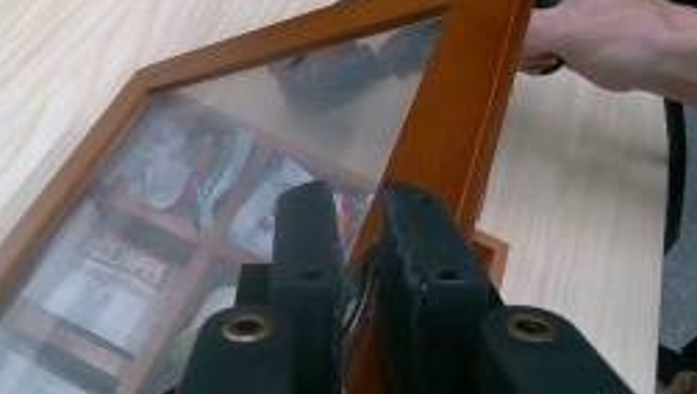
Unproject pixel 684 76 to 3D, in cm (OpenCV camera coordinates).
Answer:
(16.8, -6.1, 31.7)

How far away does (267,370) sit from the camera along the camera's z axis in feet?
0.21

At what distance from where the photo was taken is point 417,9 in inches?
8.10

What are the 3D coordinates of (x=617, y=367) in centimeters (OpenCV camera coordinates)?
(14.9, 9.5, 34.8)

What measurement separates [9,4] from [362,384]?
0.38m

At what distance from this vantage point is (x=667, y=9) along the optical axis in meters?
0.30

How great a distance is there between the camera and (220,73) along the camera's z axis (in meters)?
0.27

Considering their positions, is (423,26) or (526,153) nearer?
(423,26)

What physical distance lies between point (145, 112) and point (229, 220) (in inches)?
4.58

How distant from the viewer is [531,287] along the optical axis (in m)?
0.36

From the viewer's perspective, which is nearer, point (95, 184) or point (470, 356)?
point (470, 356)

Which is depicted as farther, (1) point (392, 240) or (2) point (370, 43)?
(2) point (370, 43)

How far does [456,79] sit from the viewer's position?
168 mm

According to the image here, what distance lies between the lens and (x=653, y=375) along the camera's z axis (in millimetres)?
350

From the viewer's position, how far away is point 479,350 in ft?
0.25

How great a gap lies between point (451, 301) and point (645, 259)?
36.2 cm

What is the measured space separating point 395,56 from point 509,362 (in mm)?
150
